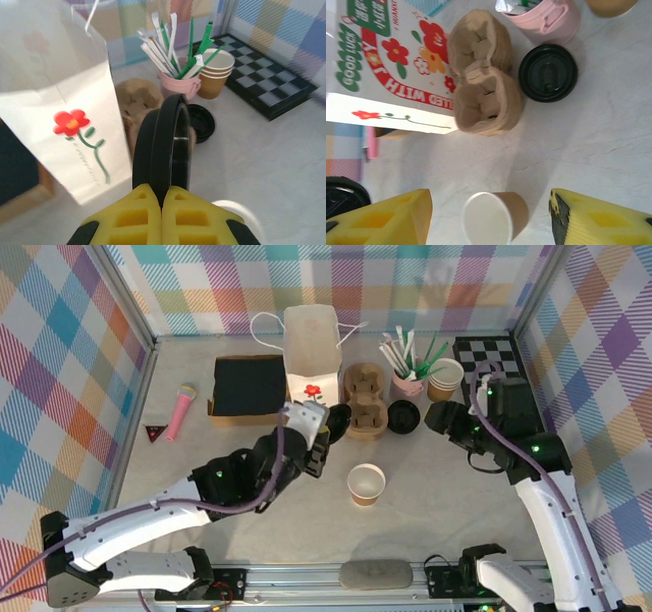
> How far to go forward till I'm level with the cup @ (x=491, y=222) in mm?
around 167 millimetres
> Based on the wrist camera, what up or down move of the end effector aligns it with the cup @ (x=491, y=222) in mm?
down 234 millimetres
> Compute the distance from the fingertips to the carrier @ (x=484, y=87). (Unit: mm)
around 280 millimetres
